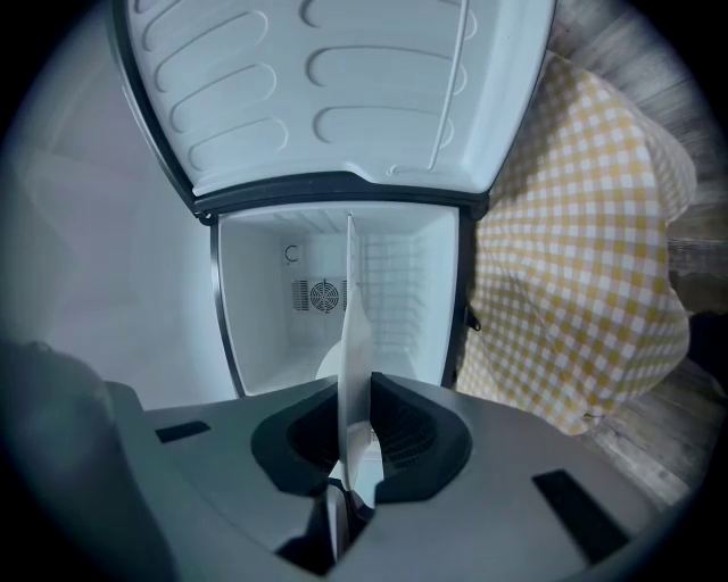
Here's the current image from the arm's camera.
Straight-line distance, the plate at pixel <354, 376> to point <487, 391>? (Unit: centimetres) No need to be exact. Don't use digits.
twenty-six centimetres
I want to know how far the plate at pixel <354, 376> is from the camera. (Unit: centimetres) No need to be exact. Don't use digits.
nine centimetres
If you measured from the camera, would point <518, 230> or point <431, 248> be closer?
point <518, 230>
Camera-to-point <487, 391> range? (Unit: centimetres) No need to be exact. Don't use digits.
twenty-one centimetres
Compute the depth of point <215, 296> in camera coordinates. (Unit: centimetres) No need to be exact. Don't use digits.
twenty-seven centimetres
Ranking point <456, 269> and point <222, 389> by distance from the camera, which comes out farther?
point <222, 389>
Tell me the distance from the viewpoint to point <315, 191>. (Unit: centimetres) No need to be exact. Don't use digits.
nineteen centimetres
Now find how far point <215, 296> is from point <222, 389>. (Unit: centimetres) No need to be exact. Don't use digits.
one hundred seventy-three centimetres
